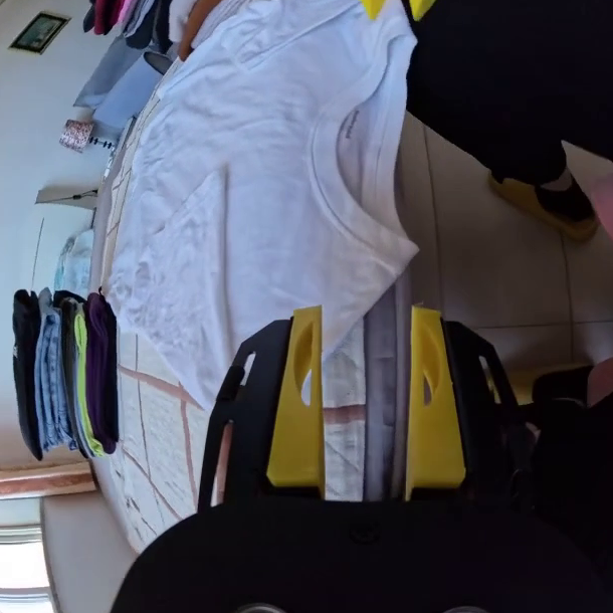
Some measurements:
The spot at pixel (172, 370) has a depth from the camera of 26.3 centimetres.
The distance separating the spot at pixel (183, 493) and the spot at pixel (172, 370) is roughly 16.2 centimetres.
distance from the spot at pixel (210, 192) to the spot at pixel (477, 97) is roughly 29.1 centimetres
Looking through the camera, the spot at pixel (352, 267) is about 21.2 centimetres away.
